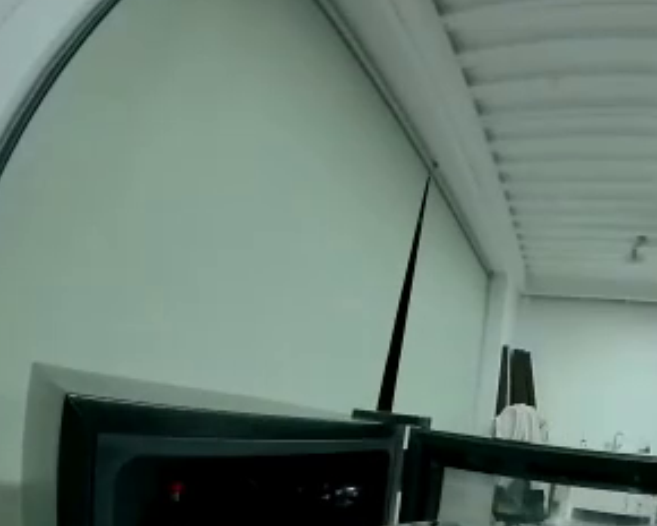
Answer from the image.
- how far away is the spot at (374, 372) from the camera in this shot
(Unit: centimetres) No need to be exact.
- Approximately 183 cm.
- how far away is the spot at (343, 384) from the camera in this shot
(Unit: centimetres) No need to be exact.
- Approximately 161 cm.
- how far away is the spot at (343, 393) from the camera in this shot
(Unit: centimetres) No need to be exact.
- Approximately 160 cm.
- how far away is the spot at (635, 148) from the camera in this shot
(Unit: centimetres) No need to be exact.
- Approximately 184 cm.
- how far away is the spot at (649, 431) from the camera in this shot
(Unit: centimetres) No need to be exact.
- Approximately 252 cm.
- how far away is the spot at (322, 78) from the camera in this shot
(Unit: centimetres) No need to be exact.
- Approximately 150 cm.
